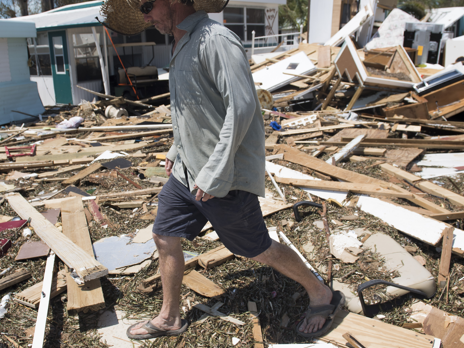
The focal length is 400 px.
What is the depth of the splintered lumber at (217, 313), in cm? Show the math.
Edges: (196, 322), (245, 323)
True span: about 34.2 cm
Span in pixels = sqrt((245 - 196)^2 + (323 - 322)^2) = 49 px
Depth = focal length * true span / span in pixels = 400 * 34.2 / 49 = 279.2 cm
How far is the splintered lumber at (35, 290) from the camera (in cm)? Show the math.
Edges: (14, 299), (66, 272)
True span: about 43.5 cm
Span in pixels = sqrt((66 - 14)^2 + (299 - 272)^2) = 59 px
Depth = focal length * true span / span in pixels = 400 * 43.5 / 59 = 294.9 cm
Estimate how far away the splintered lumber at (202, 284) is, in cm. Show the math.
Edges: (186, 271), (221, 294)
True span: about 31.5 cm
Span in pixels = sqrt((221 - 186)^2 + (294 - 271)^2) = 42 px
Depth = focal length * true span / span in pixels = 400 * 31.5 / 42 = 300.0 cm
